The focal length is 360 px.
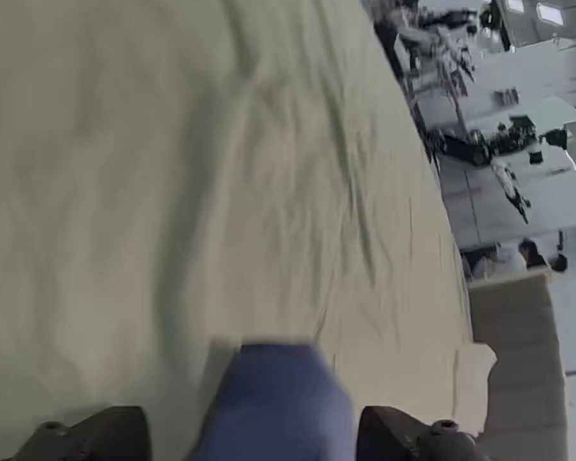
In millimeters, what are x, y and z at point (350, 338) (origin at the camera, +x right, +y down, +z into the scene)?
(46, 77, 249)

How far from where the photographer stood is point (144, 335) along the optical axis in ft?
0.333

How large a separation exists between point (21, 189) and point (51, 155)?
0.047 feet

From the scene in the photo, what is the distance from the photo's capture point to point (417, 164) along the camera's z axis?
743 mm

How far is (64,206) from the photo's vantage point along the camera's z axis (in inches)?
3.38

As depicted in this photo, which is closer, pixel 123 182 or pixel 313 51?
pixel 123 182

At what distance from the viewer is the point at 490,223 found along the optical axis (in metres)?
3.005

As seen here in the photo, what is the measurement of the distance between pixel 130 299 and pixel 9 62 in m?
0.081

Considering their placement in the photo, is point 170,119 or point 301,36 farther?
point 301,36

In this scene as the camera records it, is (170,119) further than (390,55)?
No

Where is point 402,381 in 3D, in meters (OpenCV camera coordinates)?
(0.130, 0.166, 0.369)

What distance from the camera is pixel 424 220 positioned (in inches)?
26.27

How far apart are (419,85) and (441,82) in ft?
0.884

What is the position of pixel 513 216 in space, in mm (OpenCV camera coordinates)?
(2075, -154, 2934)

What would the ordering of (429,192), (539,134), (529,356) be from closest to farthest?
1. (429,192)
2. (529,356)
3. (539,134)

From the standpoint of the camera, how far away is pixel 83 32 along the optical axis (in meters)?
0.100

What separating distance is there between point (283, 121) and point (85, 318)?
16.7 cm

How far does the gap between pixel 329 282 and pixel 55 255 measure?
174 millimetres

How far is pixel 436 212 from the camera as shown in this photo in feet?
2.964

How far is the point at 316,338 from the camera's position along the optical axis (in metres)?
0.201

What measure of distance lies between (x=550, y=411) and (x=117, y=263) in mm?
1312

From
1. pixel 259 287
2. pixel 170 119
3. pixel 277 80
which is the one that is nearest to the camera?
pixel 170 119

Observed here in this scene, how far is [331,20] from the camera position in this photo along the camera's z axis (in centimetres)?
39.1
